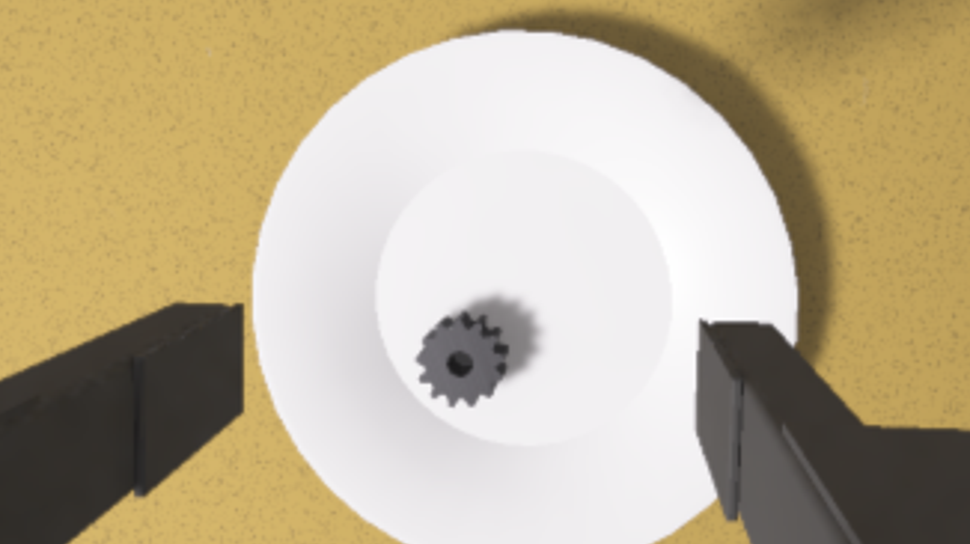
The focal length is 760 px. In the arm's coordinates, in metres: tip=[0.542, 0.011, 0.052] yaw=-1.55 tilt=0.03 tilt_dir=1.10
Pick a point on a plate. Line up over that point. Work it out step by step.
Plate: pixel (554, 257)
Going straight down, the gripper lands at: (530, 260)
Offset right in the image ~ 0.009 m
Offset up in the image ~ 0.001 m
Image right, in the arm's axes = (cos(yaw), sin(yaw)) = (cos(-1.55), sin(-1.55)) = (0.021, -1.000)
Image up, in the arm's axes = (-sin(yaw), cos(yaw)) = (1.000, 0.021)
Move = offset right * image right + offset up * image up = 0.009 * (0.021, -1.000) + 0.001 * (1.000, 0.021) = (0.001, -0.009) m
New position = tip + move = (0.542, 0.011) + (0.001, -0.009) = (0.543, 0.002) m
Distance to move = sqrt(0.001**2 + (-0.009)**2) = 0.009 m
Already lined up (within 0.02 m)? 0.009 < 0.02, so yes
